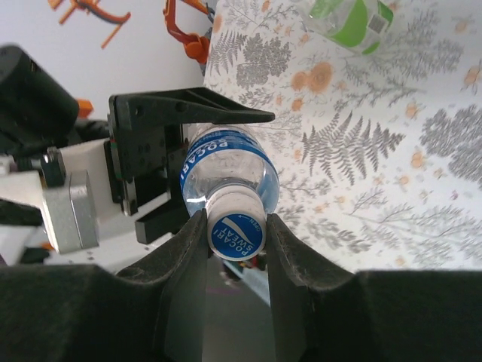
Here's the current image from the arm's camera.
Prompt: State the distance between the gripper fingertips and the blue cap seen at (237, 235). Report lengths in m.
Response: 0.041

